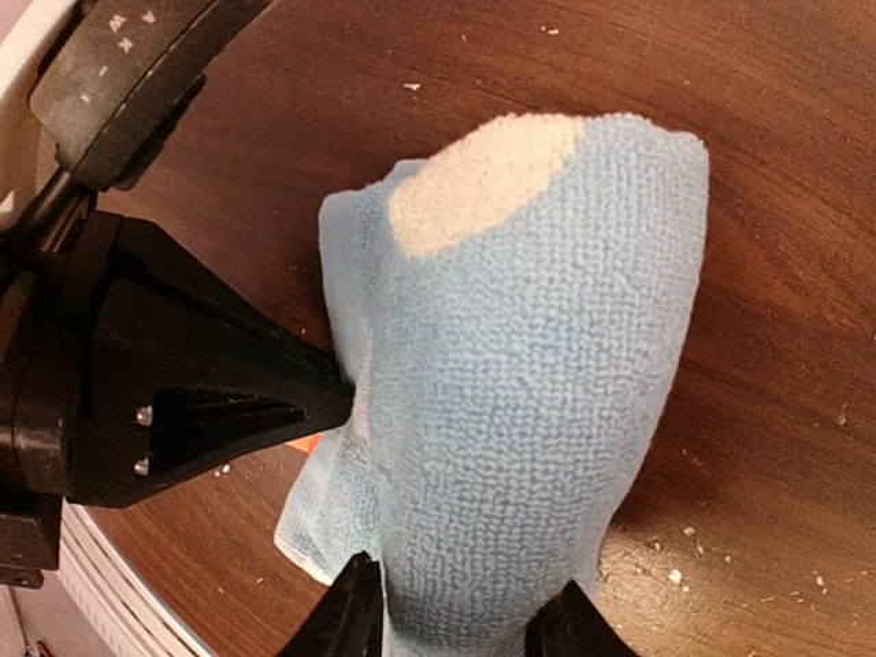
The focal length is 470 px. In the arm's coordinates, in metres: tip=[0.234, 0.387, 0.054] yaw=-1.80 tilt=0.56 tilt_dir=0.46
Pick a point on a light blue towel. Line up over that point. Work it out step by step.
Light blue towel: pixel (512, 279)
Going straight down, the gripper lands at: (452, 574)
Error right in the image ≈ 0.021 m
Error up in the image ≈ 0.059 m
Image right, in the arm's axes = (cos(yaw), sin(yaw)) = (cos(-1.80), sin(-1.80)) = (-0.227, -0.974)
Image up, in the arm's axes = (-sin(yaw), cos(yaw)) = (0.974, -0.227)
Move = error right * image right + error up * image up = 0.021 * (-0.227, -0.974) + 0.059 * (0.974, -0.227) = (0.053, -0.034) m
New position = tip + move = (0.234, 0.387) + (0.053, -0.034) = (0.287, 0.353) m
Length of the move = sqrt(0.053^2 + (-0.034)^2) = 0.063 m
Lined up before the move (within 0.02 m)? 0.063 >= 0.02, so no
